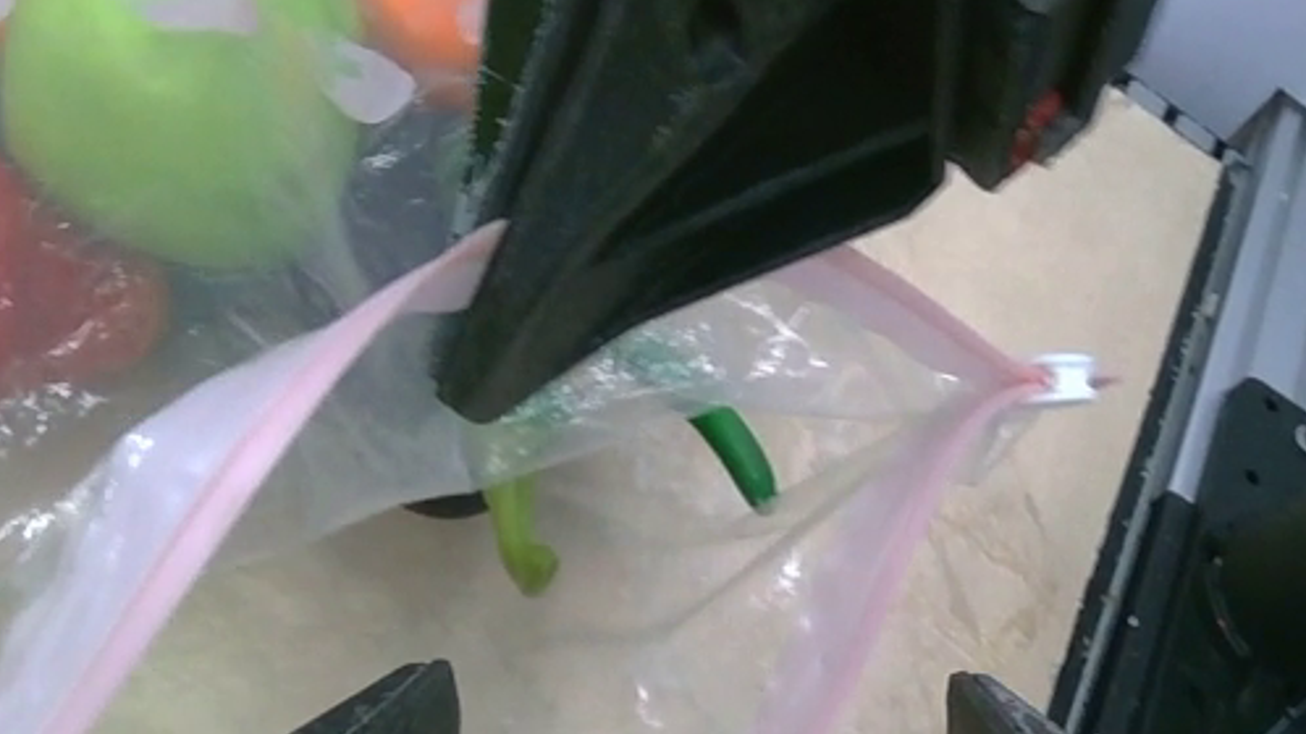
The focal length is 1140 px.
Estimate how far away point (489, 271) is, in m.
0.149
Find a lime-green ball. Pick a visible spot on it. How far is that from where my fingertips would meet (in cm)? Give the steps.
Where the fingertips would meet: pixel (698, 695), depth ≈ 14.8 cm
Lime-green ball: pixel (179, 135), depth ≈ 22.2 cm
Forward = object depth - fingertip depth = 22.2 - 14.8 = 7.4 cm
Right of the fingertips ≈ -10.6 cm
Down from the fingertips ≈ -9.8 cm
Total distance = √(forward² + right² + down²) = √(7.4² + (-10.6)² + (-9.8)²) = 16.2 cm
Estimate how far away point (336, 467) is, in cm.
16.1
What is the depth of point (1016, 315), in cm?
43.3
